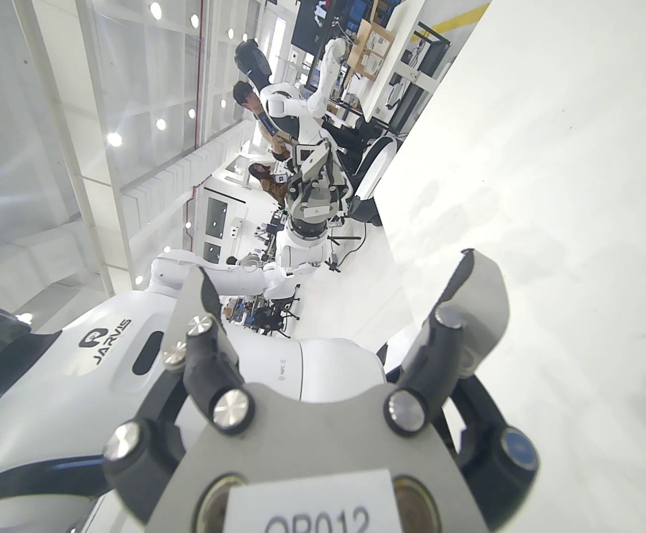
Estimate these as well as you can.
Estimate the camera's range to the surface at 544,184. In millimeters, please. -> Roughly 233 millimeters from the viewpoint.
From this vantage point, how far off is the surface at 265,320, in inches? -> Somewhere near 149.8 inches.
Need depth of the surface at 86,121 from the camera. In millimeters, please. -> Looks like 2516 millimeters.
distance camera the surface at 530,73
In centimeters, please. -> It's about 29.3 centimeters away.
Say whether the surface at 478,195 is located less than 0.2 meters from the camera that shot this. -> no
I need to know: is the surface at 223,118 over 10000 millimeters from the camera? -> no
